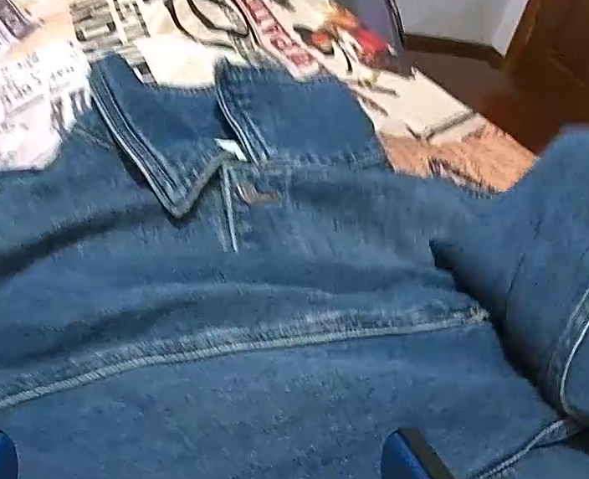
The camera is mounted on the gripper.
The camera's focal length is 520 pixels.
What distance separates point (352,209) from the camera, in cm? About 30.2cm
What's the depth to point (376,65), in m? About 0.574m
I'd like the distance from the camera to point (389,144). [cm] About 41.1cm
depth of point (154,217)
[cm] About 25.3cm
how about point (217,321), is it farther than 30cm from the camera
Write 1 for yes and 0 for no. 0
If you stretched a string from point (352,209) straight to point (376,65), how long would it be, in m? About 0.336m
